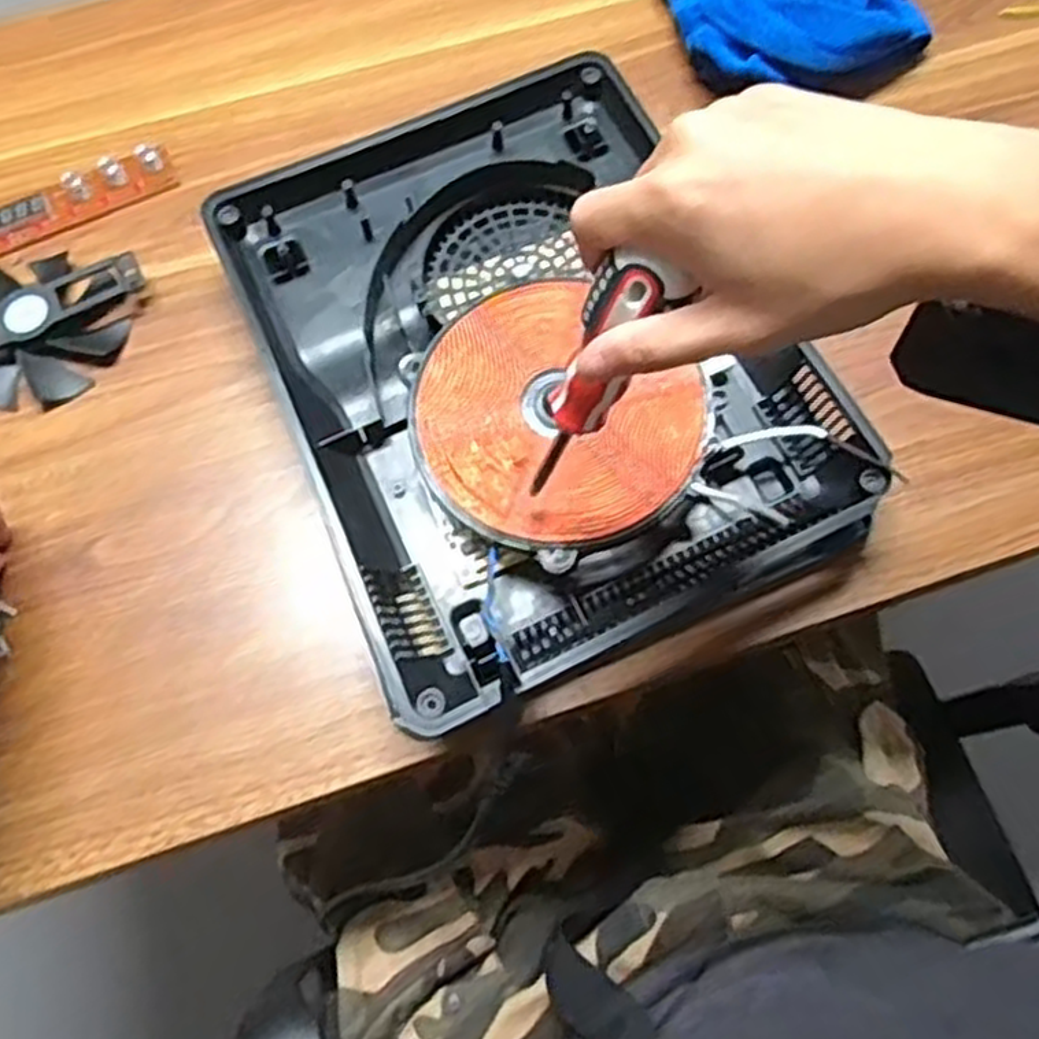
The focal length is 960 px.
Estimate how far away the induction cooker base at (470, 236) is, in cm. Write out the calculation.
Opposite edges: (460, 102), (664, 638)
Real size ≈ 32.9 cm
Size in pixels = √((664 − 460)² + (638 − 102)²) = 574 px
Depth = focal length × real size ÷ size in pixels = 960 × 32.9 ÷ 574 = 55.0 cm
